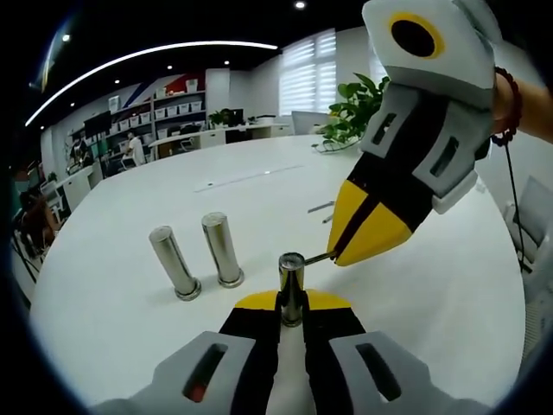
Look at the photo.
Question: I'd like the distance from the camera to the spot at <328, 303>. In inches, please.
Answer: 3.3 in

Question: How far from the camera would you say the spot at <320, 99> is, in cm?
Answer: 298.5 cm

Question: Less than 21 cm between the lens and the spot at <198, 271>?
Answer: yep

